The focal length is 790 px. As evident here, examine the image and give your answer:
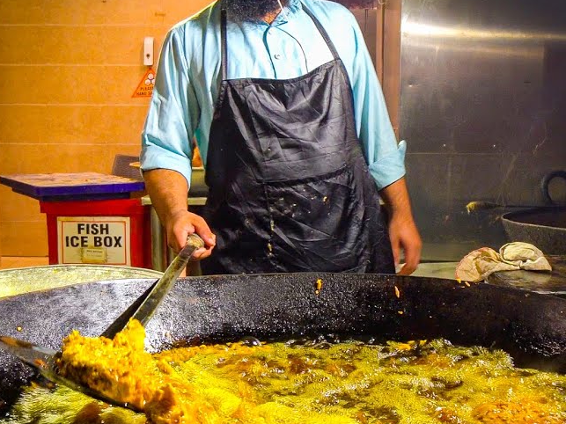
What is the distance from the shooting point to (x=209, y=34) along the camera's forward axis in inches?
98.2

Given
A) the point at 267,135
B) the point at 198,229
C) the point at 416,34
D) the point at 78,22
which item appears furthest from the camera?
the point at 78,22

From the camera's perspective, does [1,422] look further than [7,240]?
No

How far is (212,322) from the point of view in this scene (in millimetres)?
1636

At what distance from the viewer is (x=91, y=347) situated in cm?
102

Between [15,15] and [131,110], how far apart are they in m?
1.24

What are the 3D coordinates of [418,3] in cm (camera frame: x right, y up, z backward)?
(59, 91, -341)

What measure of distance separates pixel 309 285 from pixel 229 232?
2.56 feet

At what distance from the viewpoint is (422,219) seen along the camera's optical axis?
356 centimetres

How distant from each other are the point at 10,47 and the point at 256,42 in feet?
15.4

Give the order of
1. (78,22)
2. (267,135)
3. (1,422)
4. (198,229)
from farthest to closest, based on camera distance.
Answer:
(78,22)
(267,135)
(198,229)
(1,422)

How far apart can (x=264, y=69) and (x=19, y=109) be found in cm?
474

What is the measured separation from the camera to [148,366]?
1059 mm

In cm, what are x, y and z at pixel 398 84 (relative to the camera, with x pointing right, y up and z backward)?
(51, 57, -349)

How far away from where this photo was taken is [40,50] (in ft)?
21.5

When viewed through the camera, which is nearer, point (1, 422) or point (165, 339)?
point (1, 422)

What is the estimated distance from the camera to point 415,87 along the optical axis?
11.4 ft

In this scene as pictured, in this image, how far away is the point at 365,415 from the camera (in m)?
1.27

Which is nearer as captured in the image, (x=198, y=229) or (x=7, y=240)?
(x=198, y=229)

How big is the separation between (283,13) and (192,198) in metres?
1.69

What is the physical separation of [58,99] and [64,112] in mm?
118

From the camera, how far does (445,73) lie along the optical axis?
3.47m

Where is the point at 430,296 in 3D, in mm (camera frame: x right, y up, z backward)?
(306, -174, -1636)
